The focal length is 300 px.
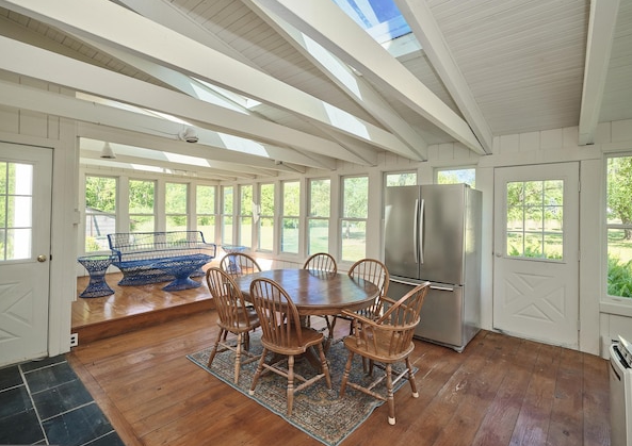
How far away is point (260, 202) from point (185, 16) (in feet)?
13.8

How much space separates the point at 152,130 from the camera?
3.14m

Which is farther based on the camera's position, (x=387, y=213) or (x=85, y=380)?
(x=387, y=213)

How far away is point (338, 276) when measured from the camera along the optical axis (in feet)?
10.6

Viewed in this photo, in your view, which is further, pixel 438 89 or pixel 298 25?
pixel 438 89

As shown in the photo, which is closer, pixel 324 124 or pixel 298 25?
pixel 298 25

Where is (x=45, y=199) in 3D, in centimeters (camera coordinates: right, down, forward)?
(-248, -21, 284)

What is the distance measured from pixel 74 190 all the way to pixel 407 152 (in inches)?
143

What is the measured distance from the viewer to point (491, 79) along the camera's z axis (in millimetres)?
2632

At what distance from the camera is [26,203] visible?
2.77 meters

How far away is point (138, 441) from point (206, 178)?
594cm

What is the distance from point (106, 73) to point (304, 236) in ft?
12.7

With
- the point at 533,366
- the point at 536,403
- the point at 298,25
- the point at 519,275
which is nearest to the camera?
the point at 298,25

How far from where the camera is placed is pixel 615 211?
9.83ft

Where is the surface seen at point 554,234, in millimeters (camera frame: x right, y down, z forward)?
(2632, 131, 3277)

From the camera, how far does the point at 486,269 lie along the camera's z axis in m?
3.66

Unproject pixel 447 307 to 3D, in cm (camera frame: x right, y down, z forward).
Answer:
(139, 89, 315)

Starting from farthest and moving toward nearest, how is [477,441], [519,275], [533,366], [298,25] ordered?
[519,275] → [533,366] → [477,441] → [298,25]

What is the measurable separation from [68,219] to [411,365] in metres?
3.56

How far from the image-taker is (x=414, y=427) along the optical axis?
1954 mm

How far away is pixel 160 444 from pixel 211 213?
6.18 meters

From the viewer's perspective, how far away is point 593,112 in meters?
2.38

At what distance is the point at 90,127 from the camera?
10.3ft
